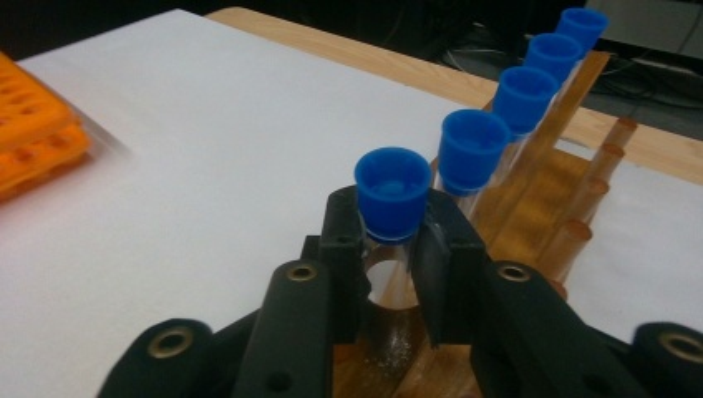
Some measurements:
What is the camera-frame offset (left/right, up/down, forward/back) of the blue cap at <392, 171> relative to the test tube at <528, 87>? Left: 4.4 centimeters, down: 2.8 centimeters and back: 2.6 centimeters.
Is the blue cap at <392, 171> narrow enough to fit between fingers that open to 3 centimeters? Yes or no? Yes.
